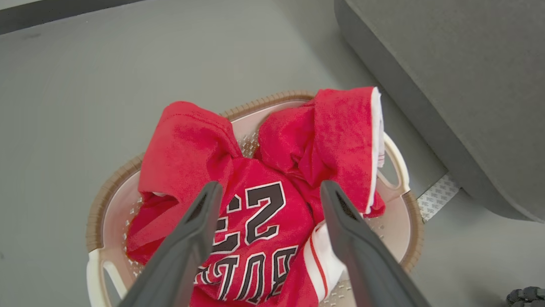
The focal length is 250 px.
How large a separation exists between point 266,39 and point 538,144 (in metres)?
0.488

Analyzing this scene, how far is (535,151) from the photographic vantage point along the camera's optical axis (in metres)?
0.314

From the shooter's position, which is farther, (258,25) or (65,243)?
(258,25)

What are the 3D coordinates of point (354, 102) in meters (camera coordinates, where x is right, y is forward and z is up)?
(0.077, 0.233, 0.047)

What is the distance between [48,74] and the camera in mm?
397

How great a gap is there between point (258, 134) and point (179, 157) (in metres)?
0.113

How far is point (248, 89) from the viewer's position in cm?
47.5

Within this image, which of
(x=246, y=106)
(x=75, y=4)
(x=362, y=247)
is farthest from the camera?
(x=75, y=4)

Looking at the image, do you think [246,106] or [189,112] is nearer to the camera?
[189,112]

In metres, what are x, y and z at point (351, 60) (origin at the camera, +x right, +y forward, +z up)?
(0.180, 0.569, 0.211)

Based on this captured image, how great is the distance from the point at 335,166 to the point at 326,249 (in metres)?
0.083

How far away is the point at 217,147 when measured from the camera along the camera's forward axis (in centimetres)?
24.8

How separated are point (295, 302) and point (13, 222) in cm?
38.5

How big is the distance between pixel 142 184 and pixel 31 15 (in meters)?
0.464

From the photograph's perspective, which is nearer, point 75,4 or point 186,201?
point 186,201

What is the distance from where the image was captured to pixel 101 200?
0.648 feet

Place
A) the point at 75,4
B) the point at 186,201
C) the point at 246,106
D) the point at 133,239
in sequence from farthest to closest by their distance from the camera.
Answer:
the point at 75,4
the point at 246,106
the point at 133,239
the point at 186,201

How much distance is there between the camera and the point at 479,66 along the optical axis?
33.1 centimetres

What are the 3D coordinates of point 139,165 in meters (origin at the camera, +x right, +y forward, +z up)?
(-0.125, 0.225, -0.011)

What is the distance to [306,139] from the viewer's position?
265 mm

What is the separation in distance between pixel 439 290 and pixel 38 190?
647 millimetres

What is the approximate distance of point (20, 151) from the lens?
0.339m

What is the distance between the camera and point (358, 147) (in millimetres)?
225
